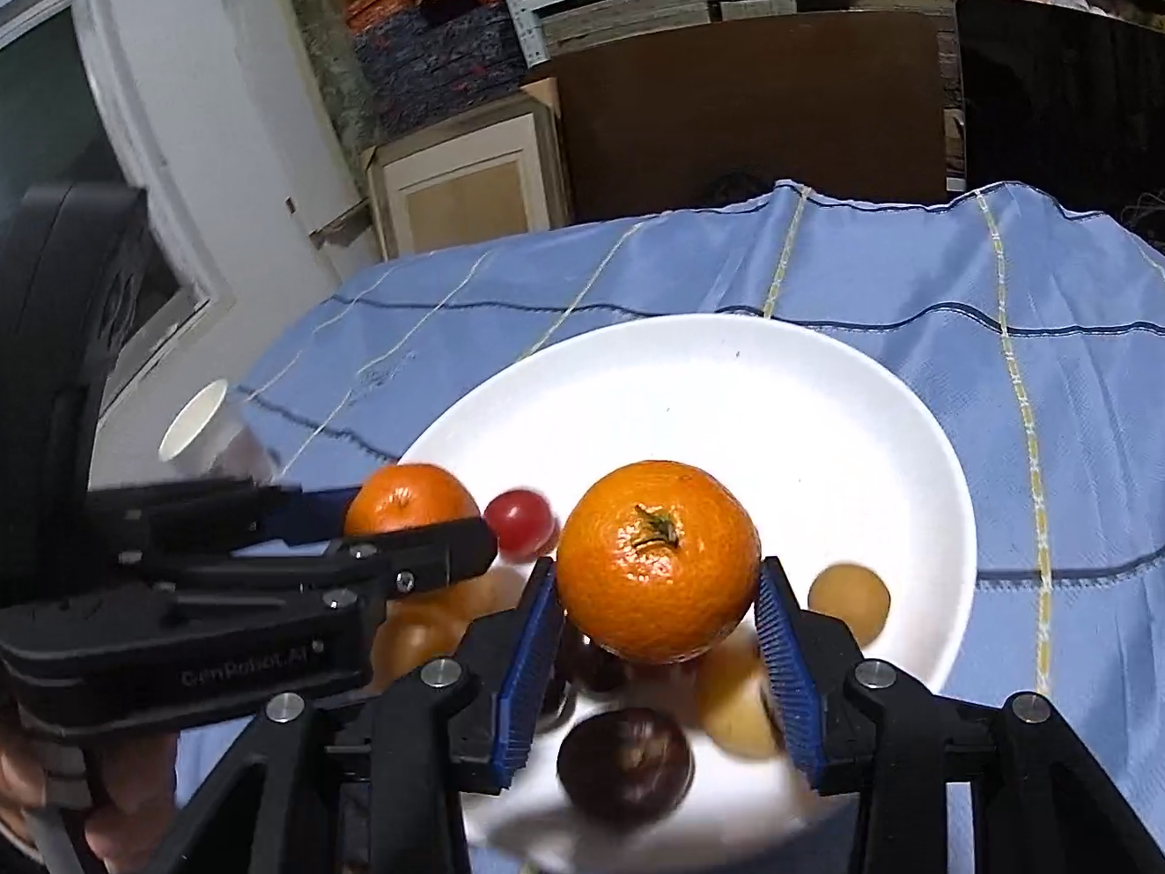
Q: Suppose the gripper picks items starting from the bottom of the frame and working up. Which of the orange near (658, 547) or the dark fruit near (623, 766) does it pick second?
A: the orange
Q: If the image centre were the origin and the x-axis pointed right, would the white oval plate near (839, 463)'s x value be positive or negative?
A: positive
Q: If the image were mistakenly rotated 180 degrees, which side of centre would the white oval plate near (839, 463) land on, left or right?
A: left
